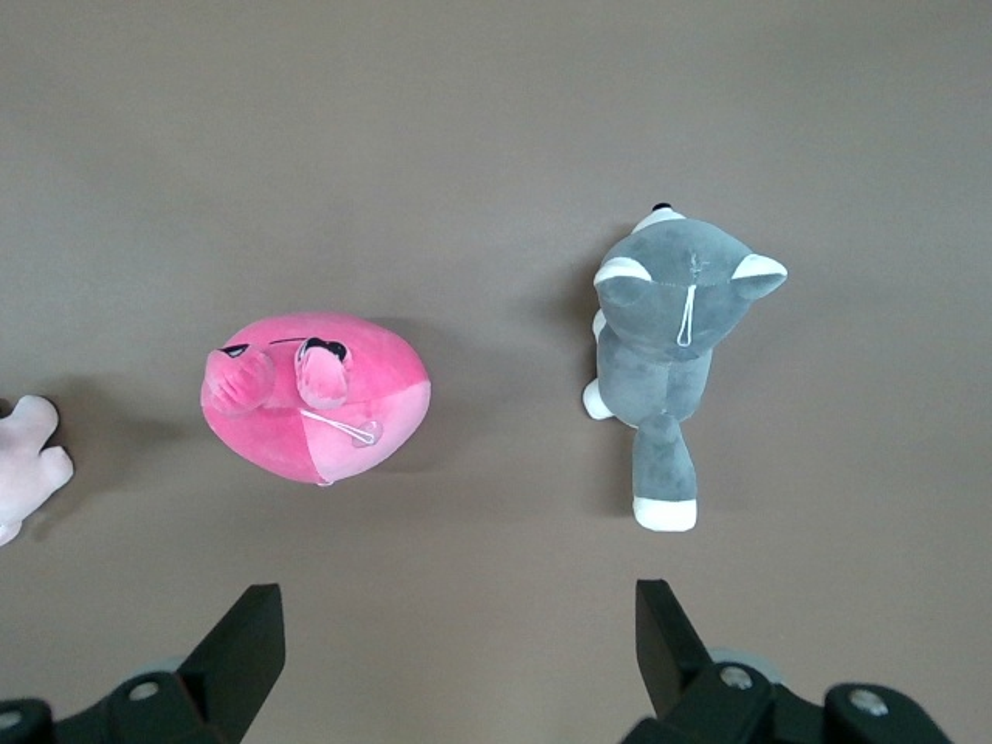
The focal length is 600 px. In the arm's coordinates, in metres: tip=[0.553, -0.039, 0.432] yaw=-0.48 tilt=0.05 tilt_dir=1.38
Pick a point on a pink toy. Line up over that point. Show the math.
Pink toy: pixel (315, 396)
Spot straight below the gripper: (491, 403)
Gap right in the picture: about -0.116 m
Gap up in the picture: about 0.030 m
Picture right, in the arm's axes = (cos(yaw), sin(yaw)) = (cos(-0.48), sin(-0.48)) = (0.887, -0.462)
Picture up, in the arm's axes = (-sin(yaw), cos(yaw)) = (0.462, 0.887)
Move = gap right * picture right + gap up * picture up = -0.116 * (0.887, -0.462) + 0.030 * (0.462, 0.887) = (-0.089, 0.080) m
Goal = tip + move = (0.553, -0.039) + (-0.089, 0.080) = (0.464, 0.041) m
Distance to move = sqrt((-0.089)^2 + 0.080^2) = 0.120 m
Lined up already (within 0.02 m)? 0.120 >= 0.02, so no
